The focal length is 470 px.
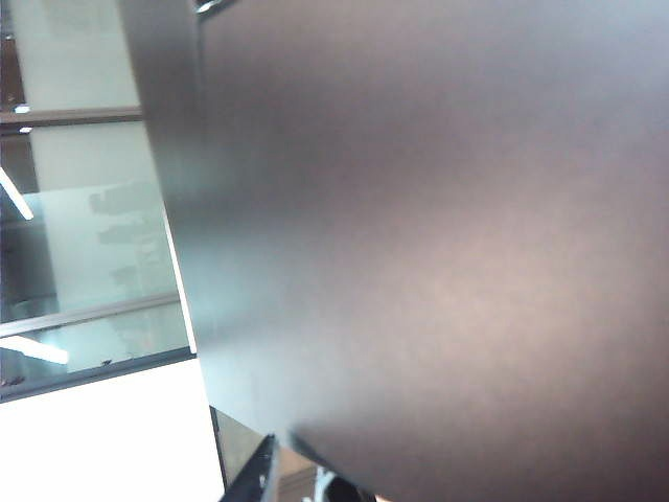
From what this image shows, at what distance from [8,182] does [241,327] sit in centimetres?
222.1

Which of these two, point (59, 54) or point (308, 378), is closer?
point (308, 378)

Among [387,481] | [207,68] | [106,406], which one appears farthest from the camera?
[106,406]

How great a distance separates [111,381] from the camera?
103.4 centimetres

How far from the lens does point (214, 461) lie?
42.24 inches

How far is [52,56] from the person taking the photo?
6.579ft

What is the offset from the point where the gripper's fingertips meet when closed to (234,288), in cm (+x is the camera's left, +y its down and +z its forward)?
(1.6, -2.8, 1.6)

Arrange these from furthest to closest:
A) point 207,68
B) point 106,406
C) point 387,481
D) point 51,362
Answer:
point 51,362
point 106,406
point 207,68
point 387,481

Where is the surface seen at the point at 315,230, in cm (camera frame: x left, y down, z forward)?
(0.4, -0.3, 6.8)

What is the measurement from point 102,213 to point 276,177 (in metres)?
2.18

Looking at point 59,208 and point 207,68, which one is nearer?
point 207,68

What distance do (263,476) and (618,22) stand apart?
8.1 centimetres

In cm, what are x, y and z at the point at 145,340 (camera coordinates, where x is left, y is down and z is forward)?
(82.1, 38.4, 201.3)

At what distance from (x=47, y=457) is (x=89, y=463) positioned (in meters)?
0.08

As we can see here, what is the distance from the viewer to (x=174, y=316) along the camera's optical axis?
2072 mm

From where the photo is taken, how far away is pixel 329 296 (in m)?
0.07

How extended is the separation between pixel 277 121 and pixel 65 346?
2.16m

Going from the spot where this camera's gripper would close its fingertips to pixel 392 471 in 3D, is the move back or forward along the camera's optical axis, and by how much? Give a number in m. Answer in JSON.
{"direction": "back", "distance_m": 0.029}

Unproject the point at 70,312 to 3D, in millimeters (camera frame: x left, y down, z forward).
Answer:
(1081, 251, 1913)

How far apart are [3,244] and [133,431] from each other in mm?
1272

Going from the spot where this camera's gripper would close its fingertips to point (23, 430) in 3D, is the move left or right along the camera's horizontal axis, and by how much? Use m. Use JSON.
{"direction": "left", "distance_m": 0.631}

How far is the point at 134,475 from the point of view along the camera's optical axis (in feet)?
3.31

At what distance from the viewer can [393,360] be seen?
0.189 feet

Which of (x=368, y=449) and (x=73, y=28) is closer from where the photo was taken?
(x=368, y=449)

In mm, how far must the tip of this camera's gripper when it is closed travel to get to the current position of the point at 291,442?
13

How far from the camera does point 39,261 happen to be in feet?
6.23

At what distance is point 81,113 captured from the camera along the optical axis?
6.623ft
